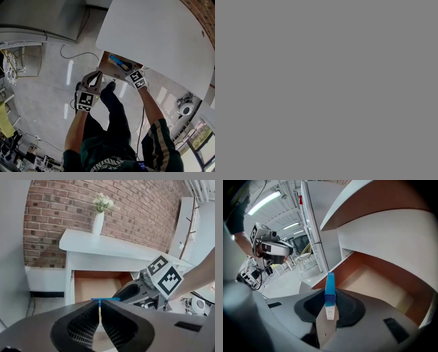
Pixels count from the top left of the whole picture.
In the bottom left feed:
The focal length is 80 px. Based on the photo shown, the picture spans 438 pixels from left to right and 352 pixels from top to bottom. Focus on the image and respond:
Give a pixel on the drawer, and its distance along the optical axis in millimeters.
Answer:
[93,285], 406 millimeters

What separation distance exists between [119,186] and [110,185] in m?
0.106

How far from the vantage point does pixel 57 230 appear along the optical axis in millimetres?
581

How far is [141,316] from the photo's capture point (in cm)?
6.7

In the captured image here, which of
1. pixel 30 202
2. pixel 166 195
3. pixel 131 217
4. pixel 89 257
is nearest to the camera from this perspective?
pixel 89 257

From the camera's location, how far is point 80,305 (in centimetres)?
9.0

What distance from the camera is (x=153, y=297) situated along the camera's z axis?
7.08 inches

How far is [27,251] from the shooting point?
529mm

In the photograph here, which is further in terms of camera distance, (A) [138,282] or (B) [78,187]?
(B) [78,187]

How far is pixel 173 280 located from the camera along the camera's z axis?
169 mm

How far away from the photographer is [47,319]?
55mm

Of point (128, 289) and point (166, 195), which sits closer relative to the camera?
point (128, 289)

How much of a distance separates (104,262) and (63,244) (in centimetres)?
14.7

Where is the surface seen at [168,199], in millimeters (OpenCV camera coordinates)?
(1025, -1039, 969)

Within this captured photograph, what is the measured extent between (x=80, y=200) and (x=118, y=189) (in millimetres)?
401

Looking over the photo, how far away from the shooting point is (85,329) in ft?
0.264

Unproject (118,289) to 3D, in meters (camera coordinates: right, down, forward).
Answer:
(0.062, 0.125, 0.449)

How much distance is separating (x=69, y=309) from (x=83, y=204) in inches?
29.95
